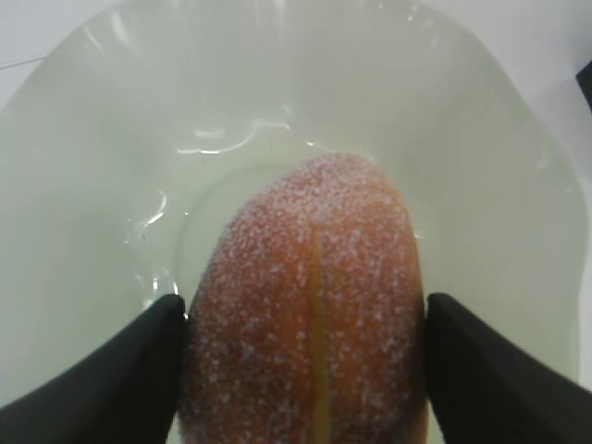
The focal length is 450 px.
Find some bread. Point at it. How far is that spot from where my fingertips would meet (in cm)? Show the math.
Where the fingertips would meet: pixel (305, 326), depth ≈ 12.0 cm
Bread: pixel (302, 353), depth ≈ 8.9 cm
Ahead = object depth - fingertip depth = 8.9 - 12.0 = -3.1 cm
Right of the fingertips ≈ -0.1 cm
Down from the fingertips ≈ -0.3 cm
Distance = sqrt(ahead^2 + right^2 + down^2) = sqrt((-3.1)^2 + (-0.1)^2 + (-0.3)^2) = 3.1 cm
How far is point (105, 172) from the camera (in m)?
0.191
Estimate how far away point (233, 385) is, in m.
0.094
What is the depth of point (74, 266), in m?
0.179
